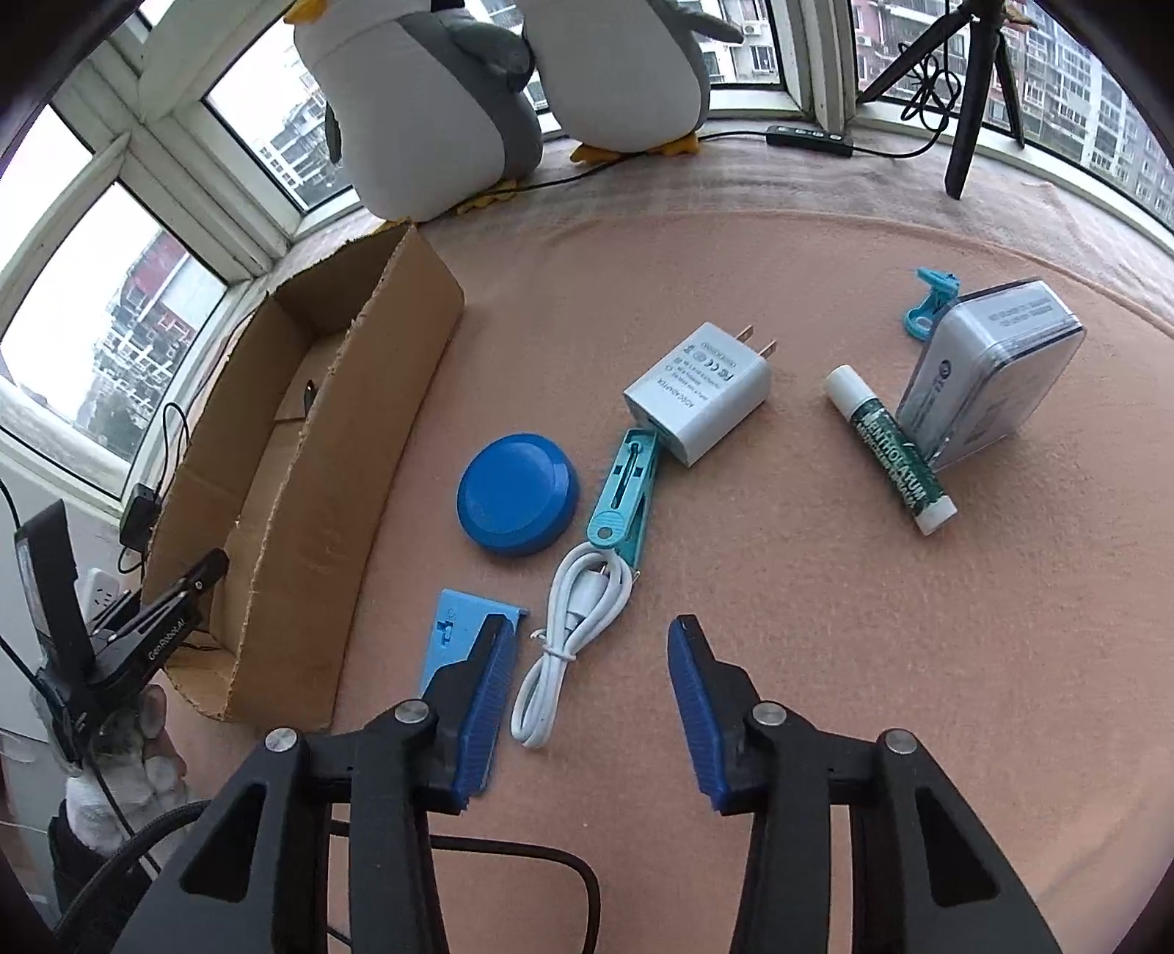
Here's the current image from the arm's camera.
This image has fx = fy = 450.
With zero at the image's left edge, would a horizontal ruler reading at the blue round lid exceed one at the small blue clip at (943,286)?
[a] yes
[b] no
-> [b]
If this photo were rotated 90 degrees counterclockwise, would the teal clip at (617,525) be below or above the small blue clip at (943,286)?
[a] above
[b] below
-> [b]
If this image loads line by line from the bottom up, which of the small blue clip at (943,286) or the teal clip at (617,525) appears on screen first?
[a] the small blue clip
[b] the teal clip
-> [b]
If the box at (373,326) were pushed directly away from the centre of the photo, which way would it move in the image, right or left?
[a] right
[b] left
-> [b]
